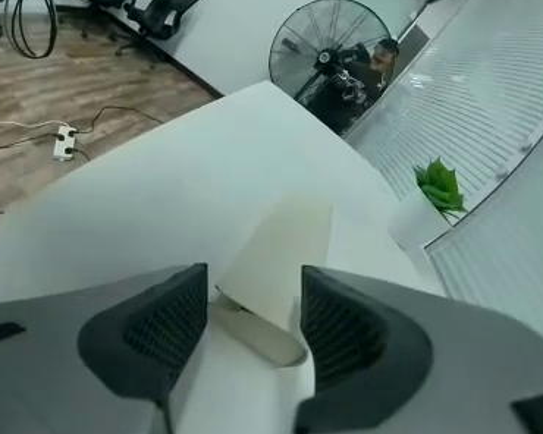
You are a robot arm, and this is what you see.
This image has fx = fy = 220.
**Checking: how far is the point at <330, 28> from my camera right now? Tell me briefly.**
Relative to the camera, the point at <330, 28> sits at a depth of 101 cm.

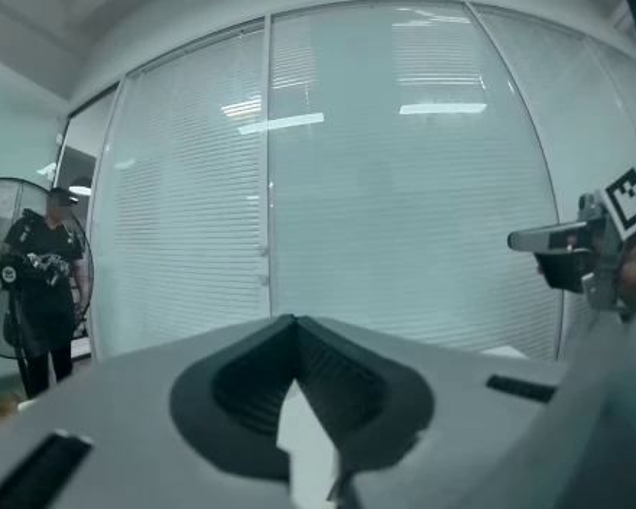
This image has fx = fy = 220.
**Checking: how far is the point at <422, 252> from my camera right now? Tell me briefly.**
Relative to the camera, the point at <422, 252> sits at a depth of 66 cm.

